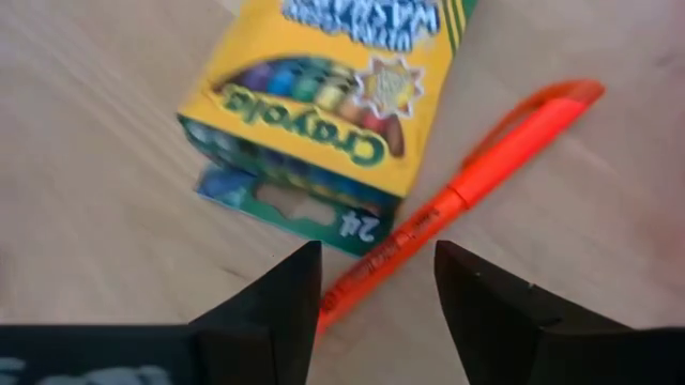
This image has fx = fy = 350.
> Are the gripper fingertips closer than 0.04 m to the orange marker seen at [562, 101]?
Nope.
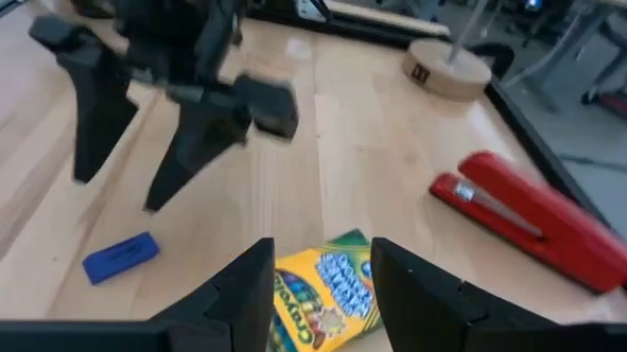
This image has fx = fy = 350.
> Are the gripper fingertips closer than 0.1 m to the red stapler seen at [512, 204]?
Nope.
